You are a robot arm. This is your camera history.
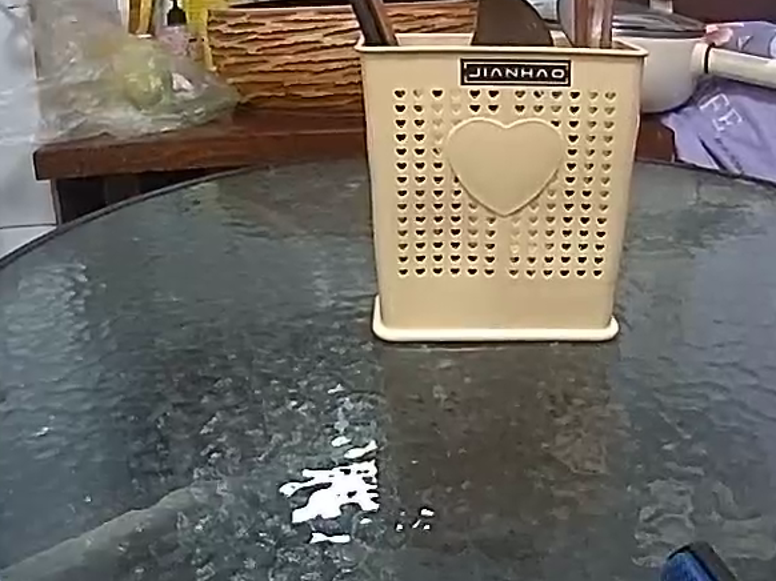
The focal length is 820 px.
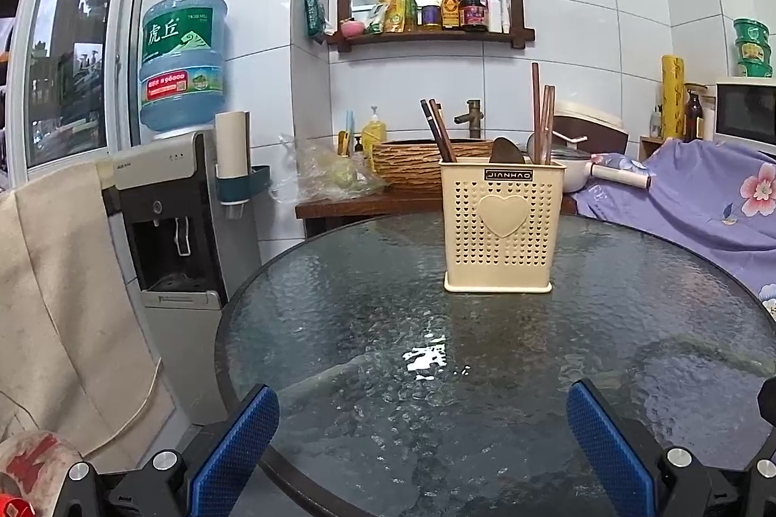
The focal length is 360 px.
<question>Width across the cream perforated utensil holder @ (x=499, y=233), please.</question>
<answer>roughly 13 centimetres</answer>
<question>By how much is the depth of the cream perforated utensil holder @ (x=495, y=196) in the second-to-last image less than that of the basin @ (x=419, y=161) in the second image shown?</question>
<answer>55 centimetres</answer>
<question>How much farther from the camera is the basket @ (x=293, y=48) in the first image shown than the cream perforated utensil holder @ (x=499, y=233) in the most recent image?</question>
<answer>55 centimetres</answer>
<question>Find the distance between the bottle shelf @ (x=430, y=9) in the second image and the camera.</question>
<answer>roughly 102 centimetres</answer>
